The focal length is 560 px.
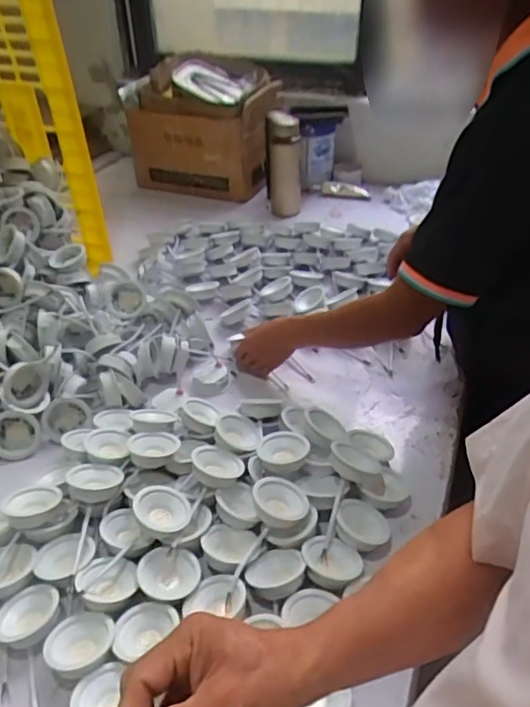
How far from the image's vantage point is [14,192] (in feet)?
3.572

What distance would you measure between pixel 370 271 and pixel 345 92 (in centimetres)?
60.6

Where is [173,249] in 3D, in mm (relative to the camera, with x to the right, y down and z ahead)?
(-216, -246, 1328)

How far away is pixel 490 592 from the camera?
1.292ft

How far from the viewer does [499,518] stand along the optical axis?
36.9 cm

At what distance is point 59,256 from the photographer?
3.567ft

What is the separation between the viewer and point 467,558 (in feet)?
1.306

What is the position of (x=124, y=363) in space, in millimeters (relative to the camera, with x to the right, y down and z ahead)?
(-229, 16, 916)

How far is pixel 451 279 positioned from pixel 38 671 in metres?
0.649

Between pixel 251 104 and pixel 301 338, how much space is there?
84.4 cm

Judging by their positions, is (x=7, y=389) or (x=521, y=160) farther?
(x=7, y=389)

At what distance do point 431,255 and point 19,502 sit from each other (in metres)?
0.603

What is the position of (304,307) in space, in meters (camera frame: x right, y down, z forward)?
(0.079, -0.090, 1.105)

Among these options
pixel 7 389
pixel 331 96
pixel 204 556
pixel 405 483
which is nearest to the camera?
pixel 204 556

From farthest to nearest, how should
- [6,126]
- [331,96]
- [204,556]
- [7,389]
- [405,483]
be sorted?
[331,96] > [6,126] > [7,389] > [405,483] > [204,556]

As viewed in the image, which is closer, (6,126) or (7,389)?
(7,389)

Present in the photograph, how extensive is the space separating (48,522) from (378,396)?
527 millimetres

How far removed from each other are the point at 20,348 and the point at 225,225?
672 mm

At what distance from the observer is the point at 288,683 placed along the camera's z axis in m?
0.325

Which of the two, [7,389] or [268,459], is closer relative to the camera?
[268,459]

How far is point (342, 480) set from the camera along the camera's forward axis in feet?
2.427

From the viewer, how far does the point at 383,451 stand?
80.5cm

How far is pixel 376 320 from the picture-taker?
770 millimetres
